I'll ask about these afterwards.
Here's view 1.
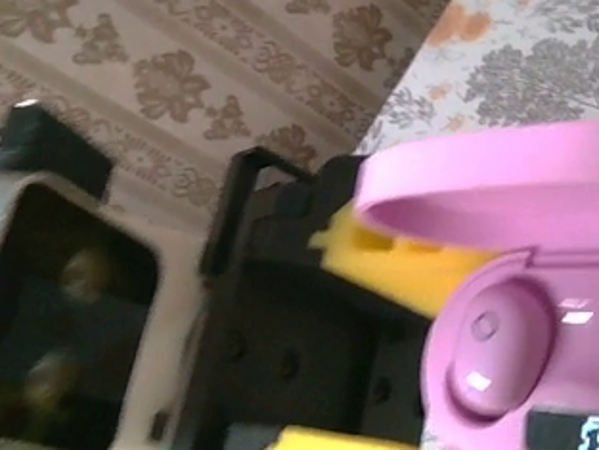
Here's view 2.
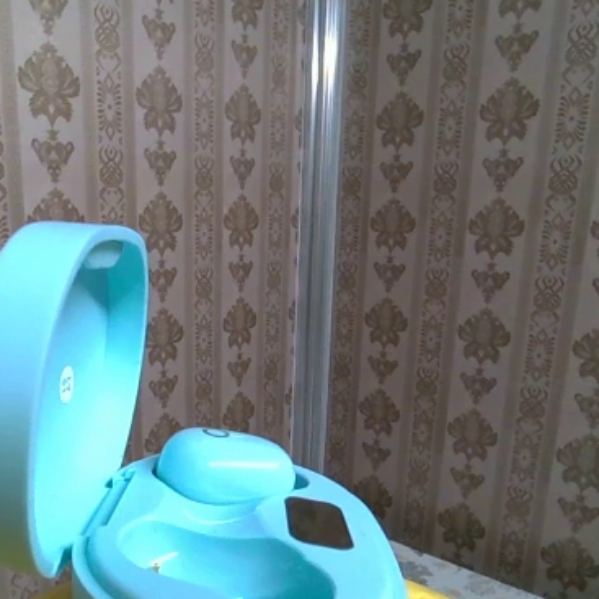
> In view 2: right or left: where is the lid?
left
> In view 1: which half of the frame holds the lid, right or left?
right
